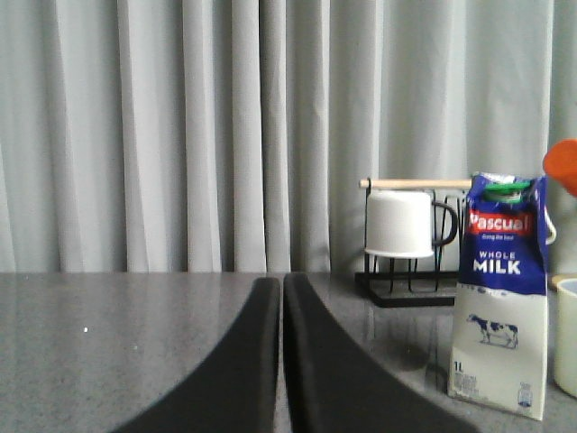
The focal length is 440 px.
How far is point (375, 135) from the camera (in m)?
0.78
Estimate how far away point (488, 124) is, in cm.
78.5
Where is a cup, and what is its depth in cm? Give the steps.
Location: (399, 216)
Edges: (411, 257), (412, 191)
Span in pixels = √((412 − 411)² + (257 − 191)²) = 66 px
Actual span ≈ 9.0 cm
Distance from the camera = focal length × actual span ÷ span in pixels = 440 × 9.0 ÷ 66 = 60.0 cm
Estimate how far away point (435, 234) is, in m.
0.67
